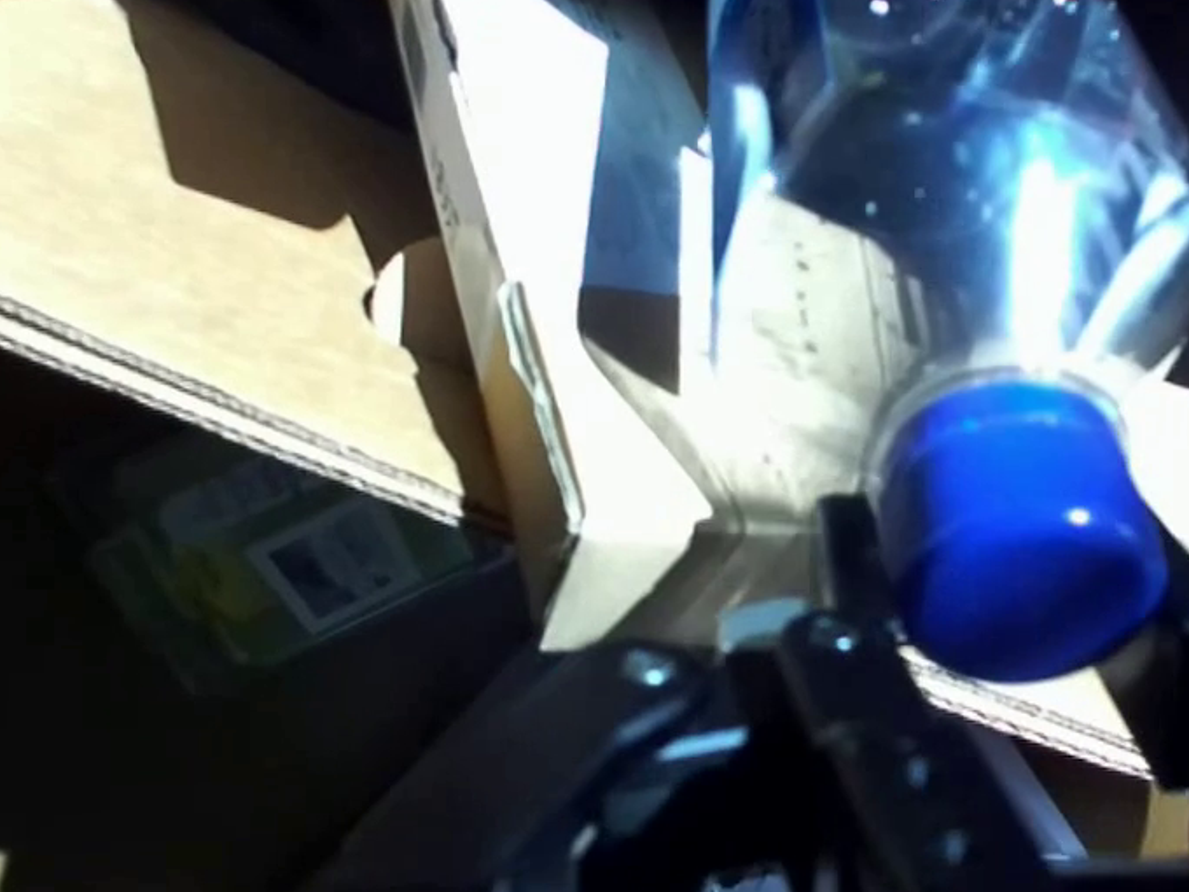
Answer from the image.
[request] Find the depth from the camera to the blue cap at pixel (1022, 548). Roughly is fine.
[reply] 5 inches
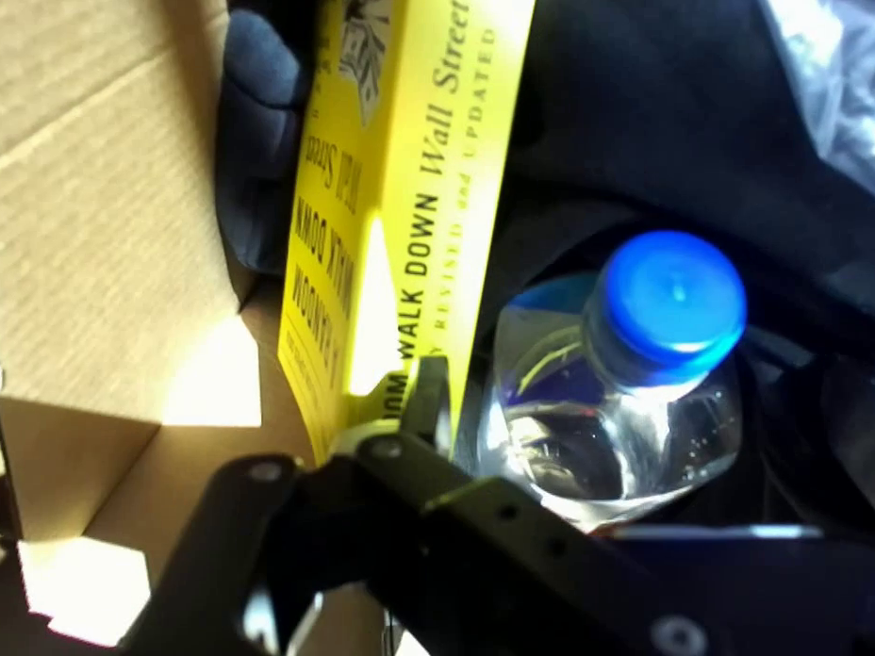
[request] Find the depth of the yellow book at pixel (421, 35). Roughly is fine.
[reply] 6 inches
